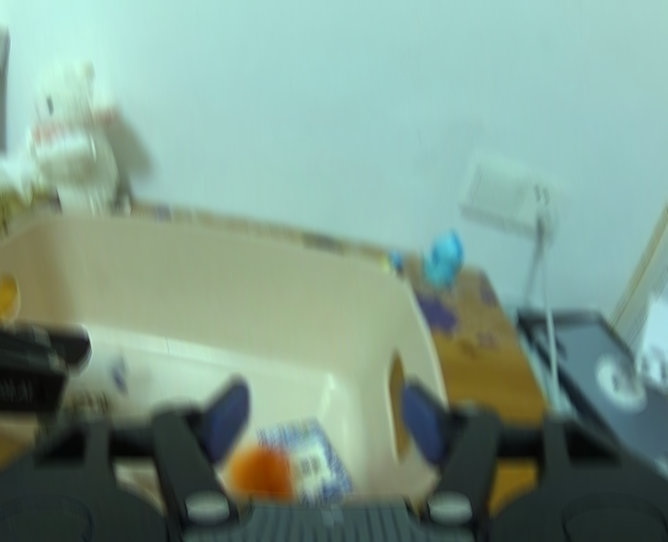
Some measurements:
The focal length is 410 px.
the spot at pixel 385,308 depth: 29.7 centimetres
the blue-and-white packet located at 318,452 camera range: 25.5 centimetres
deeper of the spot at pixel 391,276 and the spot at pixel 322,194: the spot at pixel 322,194
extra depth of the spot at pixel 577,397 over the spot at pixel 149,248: 16.8 centimetres
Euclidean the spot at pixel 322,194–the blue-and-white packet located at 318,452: 40.7 centimetres
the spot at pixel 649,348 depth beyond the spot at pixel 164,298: 10.3 centimetres
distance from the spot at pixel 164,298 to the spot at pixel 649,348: 57.5 centimetres
